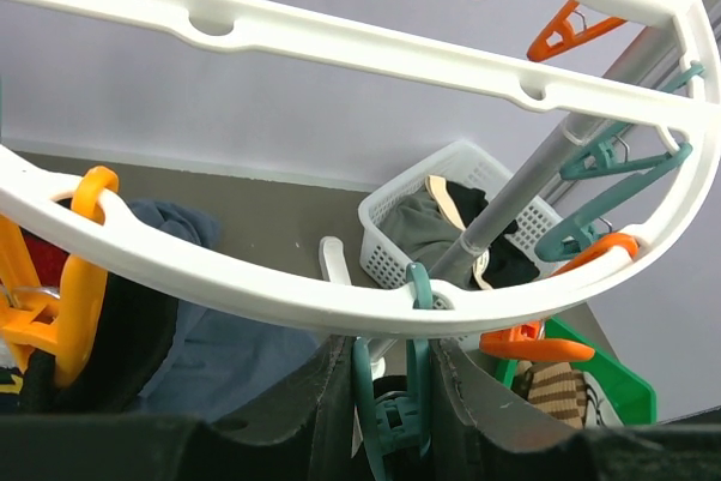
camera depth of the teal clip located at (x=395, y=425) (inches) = 5
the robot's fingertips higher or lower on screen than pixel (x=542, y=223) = lower
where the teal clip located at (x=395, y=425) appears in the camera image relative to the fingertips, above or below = below
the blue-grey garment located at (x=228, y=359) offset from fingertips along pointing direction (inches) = 7
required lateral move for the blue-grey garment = left
